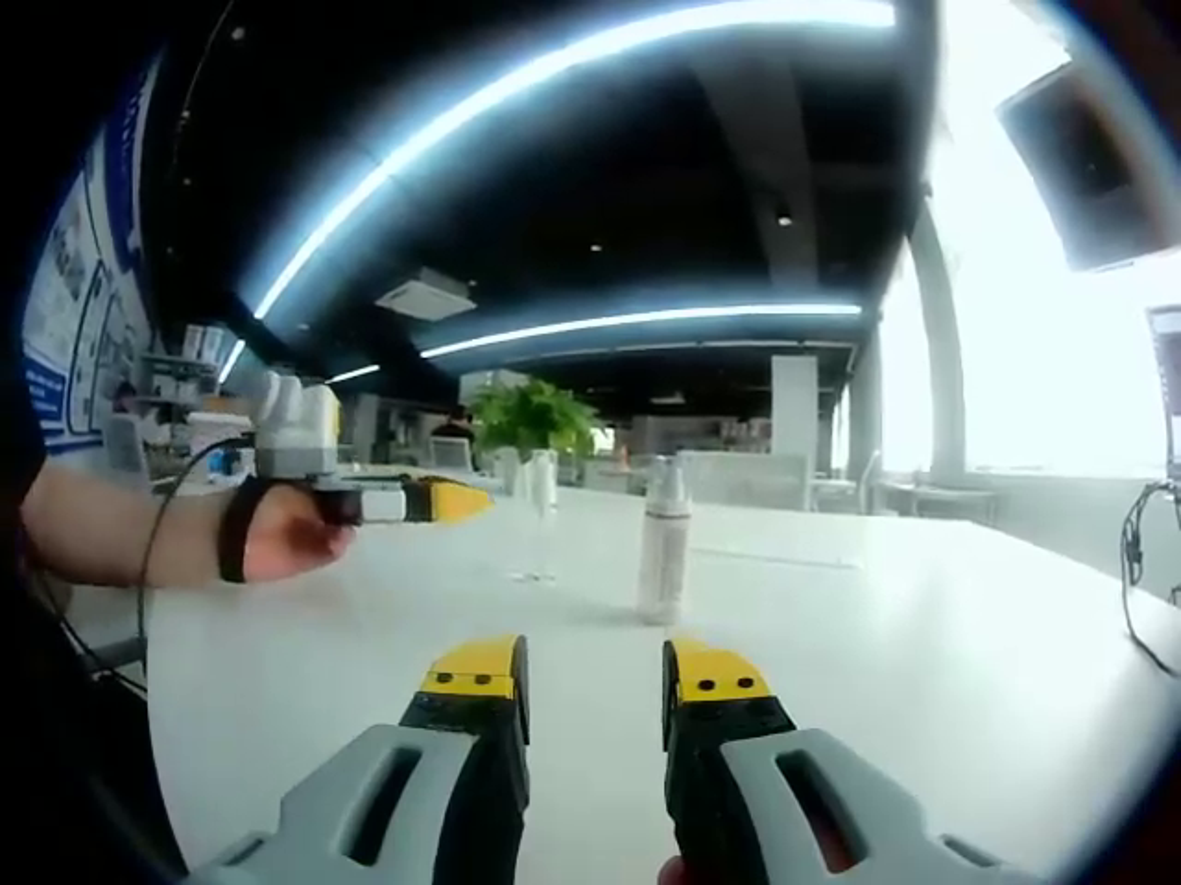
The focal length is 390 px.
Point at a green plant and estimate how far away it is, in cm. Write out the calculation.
Location: (530, 415)
Edge pixels: (476, 423), (593, 413)
Span in the image = √((593 − 476)² + (423 − 413)²) = 117 px
Real span ≈ 31.4 cm
Depth = focal length × real span ÷ span in the image = 390 × 31.4 ÷ 117 = 104.7 cm
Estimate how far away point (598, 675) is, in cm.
20.3
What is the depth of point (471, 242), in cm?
293.0
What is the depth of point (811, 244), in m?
2.55
